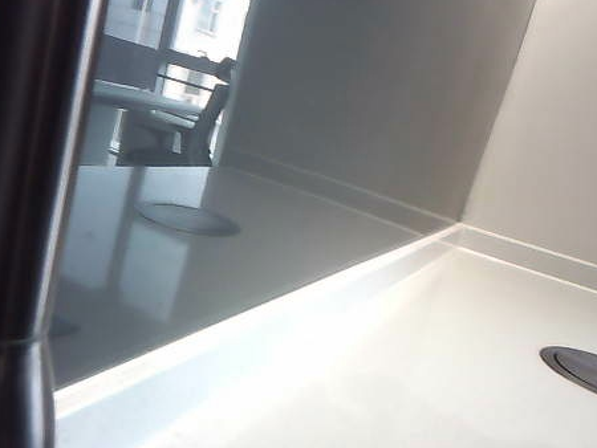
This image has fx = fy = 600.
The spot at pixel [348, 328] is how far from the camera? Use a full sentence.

From the lens, the spot at pixel [348, 328] is about 0.666 metres away.

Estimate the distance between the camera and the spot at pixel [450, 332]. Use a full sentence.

Judging by eye, the spot at pixel [450, 332] is 0.745 metres from the camera.

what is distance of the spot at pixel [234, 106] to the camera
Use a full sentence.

The spot at pixel [234, 106] appears at a camera distance of 0.384 metres.

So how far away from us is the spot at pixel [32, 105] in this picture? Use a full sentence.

Along the camera's viewing axis, the spot at pixel [32, 105] is 0.137 metres out.

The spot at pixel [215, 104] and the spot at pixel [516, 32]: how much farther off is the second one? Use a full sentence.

The depth gap between the spot at pixel [215, 104] and the farther spot at pixel [516, 32] is 0.761 metres.

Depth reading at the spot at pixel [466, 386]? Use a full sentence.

The spot at pixel [466, 386] lies at roughly 0.582 metres from the camera.

